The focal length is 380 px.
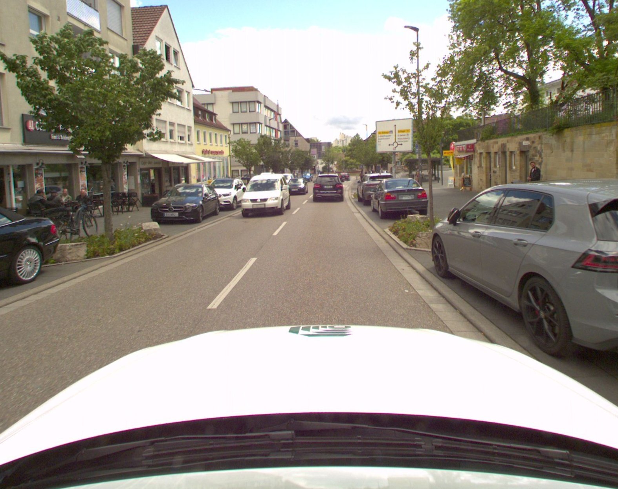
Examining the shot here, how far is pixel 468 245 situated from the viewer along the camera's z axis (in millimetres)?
4814

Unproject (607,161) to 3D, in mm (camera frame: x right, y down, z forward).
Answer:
(8743, -2382, 10827)

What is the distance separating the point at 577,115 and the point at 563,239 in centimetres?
1276

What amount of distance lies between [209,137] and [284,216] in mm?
33147

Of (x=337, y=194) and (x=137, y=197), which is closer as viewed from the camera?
(x=137, y=197)

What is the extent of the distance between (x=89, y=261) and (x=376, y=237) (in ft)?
21.8

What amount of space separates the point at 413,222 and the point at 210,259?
19.3 feet

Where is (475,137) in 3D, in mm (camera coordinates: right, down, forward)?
(11296, -7169, 24948)

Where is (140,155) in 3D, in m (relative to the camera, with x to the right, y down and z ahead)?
(-9.64, -5.02, 21.31)

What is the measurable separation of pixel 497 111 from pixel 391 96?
21378 millimetres

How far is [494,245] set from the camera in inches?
162

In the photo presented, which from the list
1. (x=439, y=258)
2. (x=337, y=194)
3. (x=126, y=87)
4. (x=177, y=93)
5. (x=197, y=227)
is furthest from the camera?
(x=337, y=194)

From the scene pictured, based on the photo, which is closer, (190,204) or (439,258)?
(439,258)

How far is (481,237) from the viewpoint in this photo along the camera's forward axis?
4.34 m

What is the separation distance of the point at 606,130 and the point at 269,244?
10.3 m

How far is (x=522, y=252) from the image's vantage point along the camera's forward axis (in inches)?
141

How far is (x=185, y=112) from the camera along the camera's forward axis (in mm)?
27645

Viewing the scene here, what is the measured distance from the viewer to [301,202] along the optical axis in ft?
75.7

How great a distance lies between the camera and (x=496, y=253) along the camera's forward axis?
4.05 metres

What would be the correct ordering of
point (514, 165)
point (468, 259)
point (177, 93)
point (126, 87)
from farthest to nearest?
point (514, 165)
point (177, 93)
point (126, 87)
point (468, 259)

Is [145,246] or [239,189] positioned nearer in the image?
[145,246]

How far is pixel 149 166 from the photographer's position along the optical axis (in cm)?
2342

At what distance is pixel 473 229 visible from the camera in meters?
4.61
